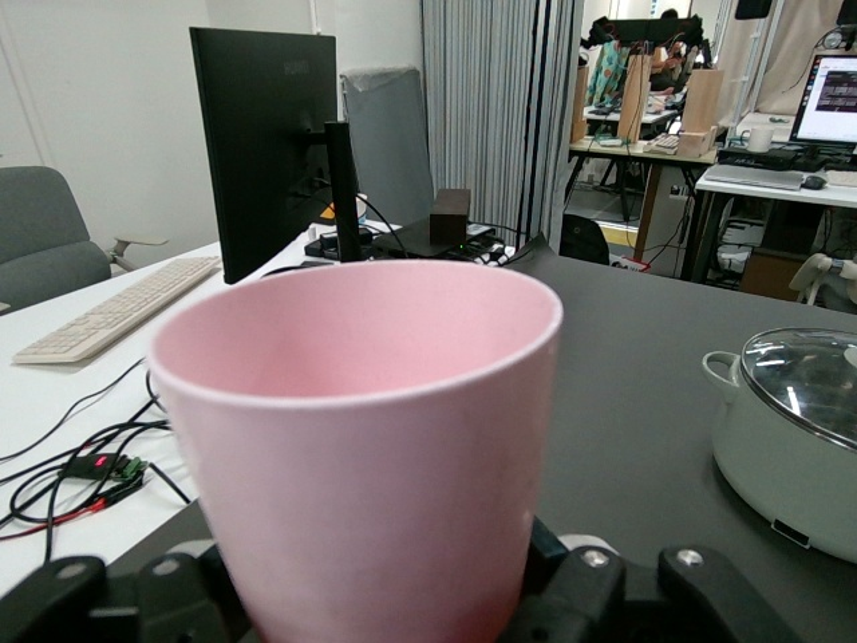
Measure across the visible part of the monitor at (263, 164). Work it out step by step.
Actual span: about 33.0 cm
Endpoints: (263, 32), (263, 264)
Span in the image = 264 - 32 = 232 px
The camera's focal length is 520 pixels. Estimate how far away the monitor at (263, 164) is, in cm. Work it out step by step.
Distance = focal length * actual span / span in the image = 520 * 33.0 / 232 = 74.0 cm
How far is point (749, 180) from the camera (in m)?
1.988
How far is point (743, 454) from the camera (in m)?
0.536
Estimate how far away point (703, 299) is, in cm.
101.5
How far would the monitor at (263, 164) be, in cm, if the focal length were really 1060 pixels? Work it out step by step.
Distance = focal length * actual span / span in the image = 1060 * 33.0 / 232 = 150.8 cm
